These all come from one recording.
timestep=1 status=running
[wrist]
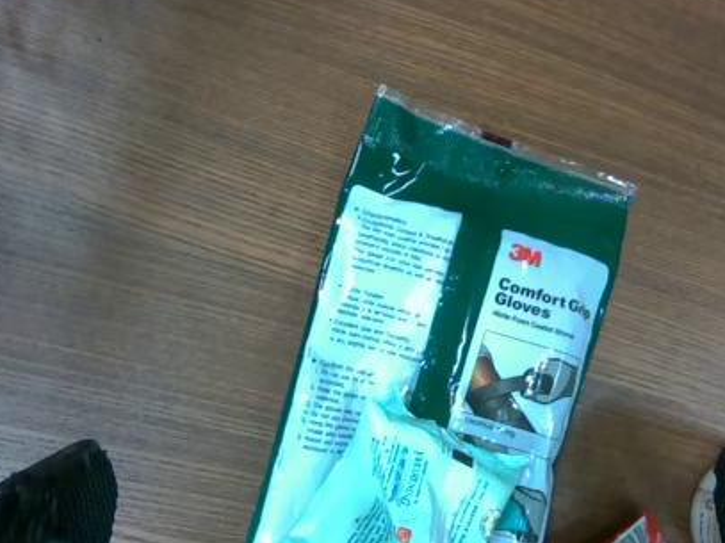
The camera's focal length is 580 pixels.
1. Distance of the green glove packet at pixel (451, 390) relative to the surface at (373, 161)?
approx. 4.2 in
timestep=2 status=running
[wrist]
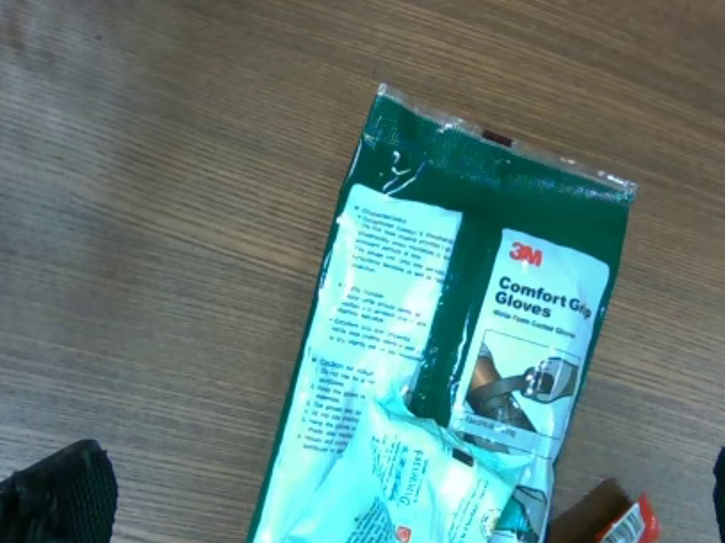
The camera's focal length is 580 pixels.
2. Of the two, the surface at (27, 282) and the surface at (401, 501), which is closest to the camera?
the surface at (401, 501)
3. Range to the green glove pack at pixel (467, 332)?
approx. 9.9 in
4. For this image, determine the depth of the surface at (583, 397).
approx. 10.6 in
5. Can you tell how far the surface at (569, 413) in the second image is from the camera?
approx. 10.0 in
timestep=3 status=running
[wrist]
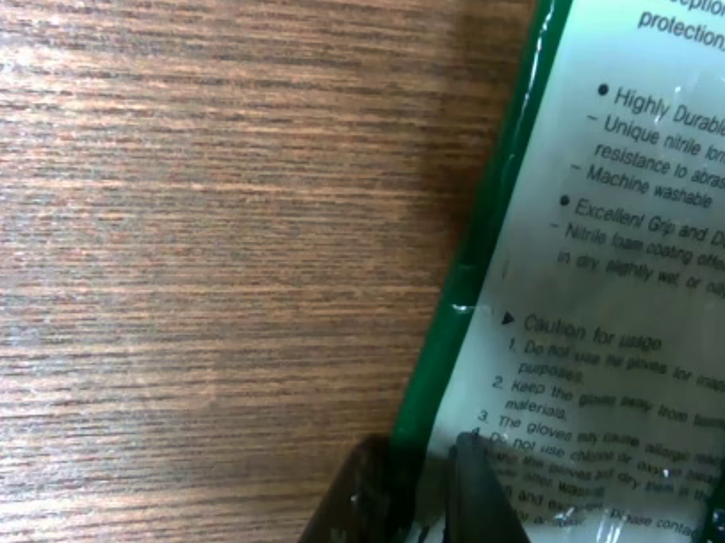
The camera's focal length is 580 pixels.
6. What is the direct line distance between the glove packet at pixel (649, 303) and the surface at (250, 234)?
approx. 2.5 in
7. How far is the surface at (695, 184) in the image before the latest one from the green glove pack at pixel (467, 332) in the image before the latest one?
approx. 5.8 in
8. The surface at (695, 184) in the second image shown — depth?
approx. 11.0 in
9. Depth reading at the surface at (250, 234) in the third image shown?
approx. 3.3 in
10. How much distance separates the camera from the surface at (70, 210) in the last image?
approx. 3.2 in
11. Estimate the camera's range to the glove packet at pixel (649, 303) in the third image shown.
approx. 3.6 in
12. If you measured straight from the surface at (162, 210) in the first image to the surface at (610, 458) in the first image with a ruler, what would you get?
approx. 9.4 in
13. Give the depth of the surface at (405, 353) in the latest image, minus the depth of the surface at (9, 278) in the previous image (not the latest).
-6.1 in
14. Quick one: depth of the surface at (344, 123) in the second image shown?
approx. 10.4 in
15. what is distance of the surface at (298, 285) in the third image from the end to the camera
approx. 10.3 in
